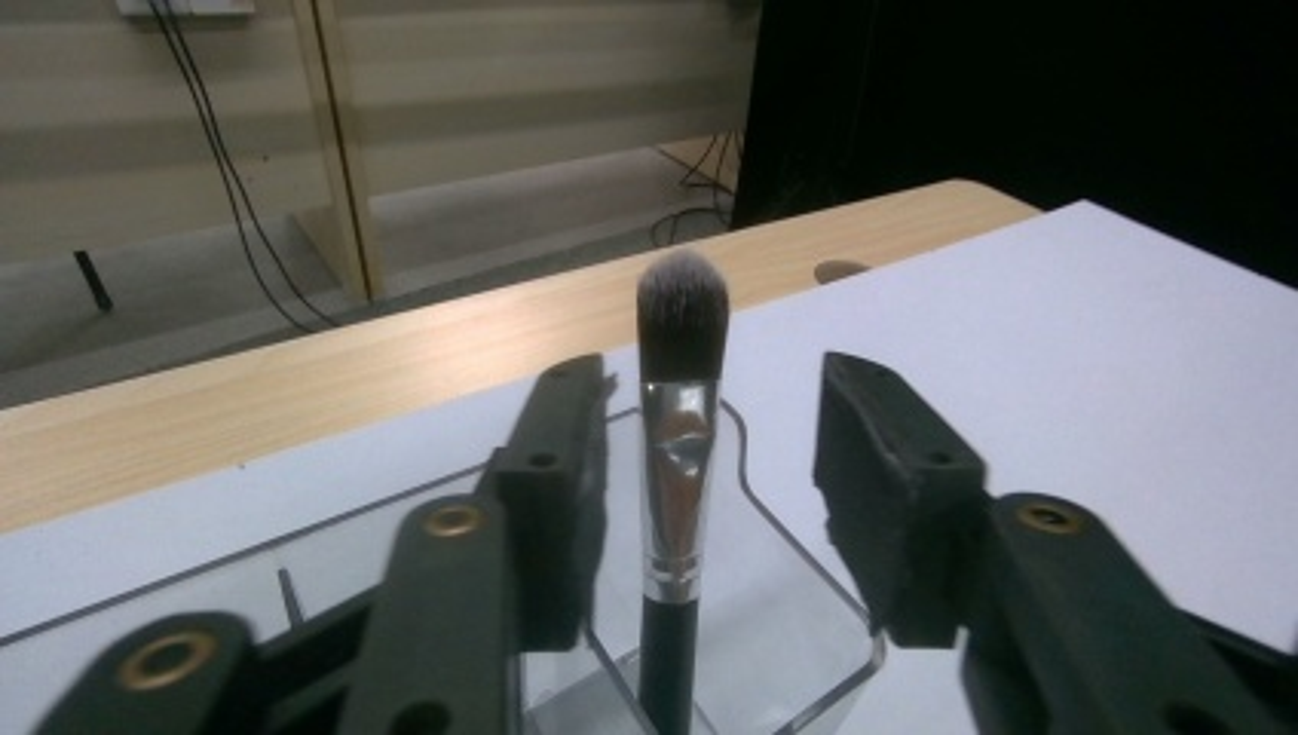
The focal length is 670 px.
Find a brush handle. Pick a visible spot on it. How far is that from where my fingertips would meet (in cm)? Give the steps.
Where the fingertips would meet: at (706, 411), depth: about 11.4 cm
Brush handle: at (668, 623), depth: about 13.4 cm
Ahead = object depth - fingertip depth = 13.4 - 11.4 = 2.0 cm
Right of the fingertips: about -0.6 cm
Down from the fingertips: about 4.4 cm
Straight-line distance = sqrt(ahead^2 + right^2 + down^2) = sqrt(2.0^2 + (-0.6)^2 + 4.4^2) = 4.9 cm
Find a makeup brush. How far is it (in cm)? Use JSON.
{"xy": [684, 301], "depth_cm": 11.4}
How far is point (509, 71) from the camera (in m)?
1.34
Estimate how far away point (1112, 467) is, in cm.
28.7
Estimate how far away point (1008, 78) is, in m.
1.06
